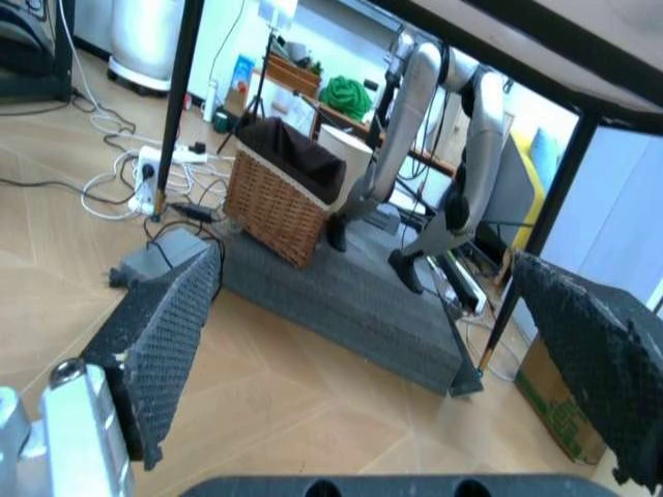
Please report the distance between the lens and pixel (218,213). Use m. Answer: 1.35
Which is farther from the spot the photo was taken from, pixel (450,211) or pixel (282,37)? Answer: pixel (282,37)
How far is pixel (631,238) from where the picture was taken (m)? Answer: 1.27
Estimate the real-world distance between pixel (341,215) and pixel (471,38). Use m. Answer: 0.61
